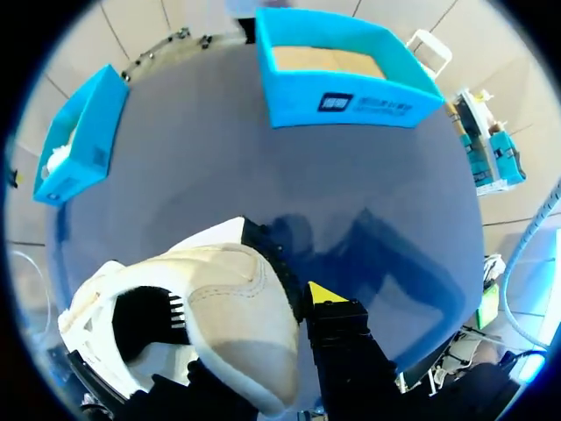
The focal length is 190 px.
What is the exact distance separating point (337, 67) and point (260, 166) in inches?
14.07

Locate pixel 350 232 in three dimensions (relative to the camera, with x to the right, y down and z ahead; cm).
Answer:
(10.1, 3.0, 31.5)

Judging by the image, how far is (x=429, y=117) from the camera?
398 mm

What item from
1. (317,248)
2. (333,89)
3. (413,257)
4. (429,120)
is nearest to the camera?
(333,89)

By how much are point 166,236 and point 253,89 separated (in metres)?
0.343

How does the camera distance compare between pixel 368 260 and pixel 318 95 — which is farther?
pixel 368 260

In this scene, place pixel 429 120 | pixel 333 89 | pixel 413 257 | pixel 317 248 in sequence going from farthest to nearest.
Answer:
pixel 429 120, pixel 413 257, pixel 317 248, pixel 333 89

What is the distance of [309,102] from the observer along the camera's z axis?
0.256 m

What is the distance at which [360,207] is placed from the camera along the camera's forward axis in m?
0.324

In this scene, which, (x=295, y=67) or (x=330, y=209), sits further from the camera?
(x=295, y=67)

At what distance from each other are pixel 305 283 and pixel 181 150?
336mm

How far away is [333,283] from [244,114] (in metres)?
0.359

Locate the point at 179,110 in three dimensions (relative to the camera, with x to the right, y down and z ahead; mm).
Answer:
(-248, -228, 297)

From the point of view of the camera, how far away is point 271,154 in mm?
312

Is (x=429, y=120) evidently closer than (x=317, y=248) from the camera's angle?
No

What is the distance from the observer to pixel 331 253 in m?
0.307

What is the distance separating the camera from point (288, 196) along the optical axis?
0.308 m

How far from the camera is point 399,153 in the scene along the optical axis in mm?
353

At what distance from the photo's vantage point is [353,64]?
37.1cm

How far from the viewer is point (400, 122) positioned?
0.343 metres

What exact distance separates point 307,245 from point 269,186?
0.116m

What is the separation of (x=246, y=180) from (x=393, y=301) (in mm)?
371

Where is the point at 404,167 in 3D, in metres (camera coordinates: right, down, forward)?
(0.251, -0.110, 0.351)
